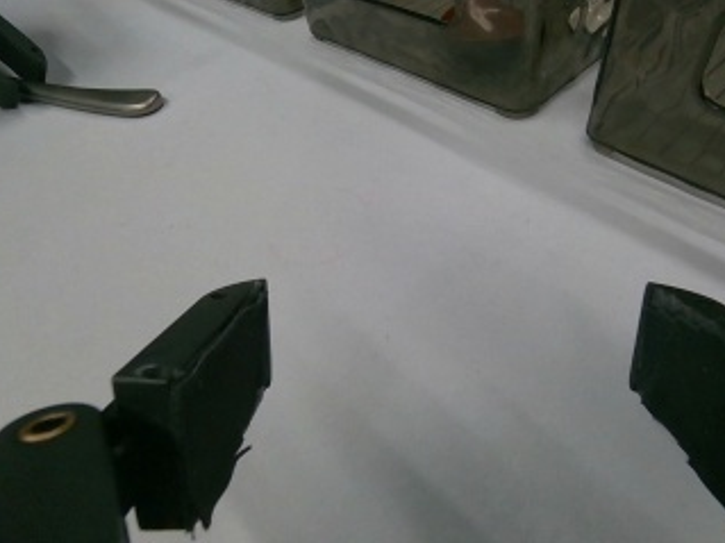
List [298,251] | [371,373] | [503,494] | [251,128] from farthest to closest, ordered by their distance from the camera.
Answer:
[251,128], [298,251], [371,373], [503,494]

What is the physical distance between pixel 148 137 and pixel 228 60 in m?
0.07

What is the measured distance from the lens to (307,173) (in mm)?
205

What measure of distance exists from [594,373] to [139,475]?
0.11 m

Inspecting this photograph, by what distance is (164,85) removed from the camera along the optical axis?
0.903 feet

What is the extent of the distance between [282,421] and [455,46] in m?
0.16

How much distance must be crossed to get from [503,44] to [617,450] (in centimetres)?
15.0

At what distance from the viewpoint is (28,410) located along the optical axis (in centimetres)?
15.8

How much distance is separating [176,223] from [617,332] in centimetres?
16.3

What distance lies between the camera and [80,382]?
0.526ft

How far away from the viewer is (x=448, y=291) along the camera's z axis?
0.15m

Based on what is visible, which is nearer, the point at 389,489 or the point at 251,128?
the point at 389,489

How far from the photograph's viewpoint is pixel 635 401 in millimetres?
123

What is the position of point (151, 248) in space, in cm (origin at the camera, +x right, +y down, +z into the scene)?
(-8.0, -0.9, 19.4)

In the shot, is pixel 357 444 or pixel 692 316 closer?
pixel 692 316

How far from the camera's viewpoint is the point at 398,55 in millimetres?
234

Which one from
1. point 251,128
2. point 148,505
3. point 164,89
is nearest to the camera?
point 148,505

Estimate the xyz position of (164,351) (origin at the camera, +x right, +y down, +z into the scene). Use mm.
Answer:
(-27, 11, 71)

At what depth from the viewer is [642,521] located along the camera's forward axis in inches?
4.17

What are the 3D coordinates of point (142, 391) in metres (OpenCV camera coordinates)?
(-0.027, 0.015, 0.064)

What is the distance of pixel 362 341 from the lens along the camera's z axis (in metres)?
0.15

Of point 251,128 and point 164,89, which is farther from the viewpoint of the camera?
point 164,89

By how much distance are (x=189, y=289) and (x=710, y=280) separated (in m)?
0.17
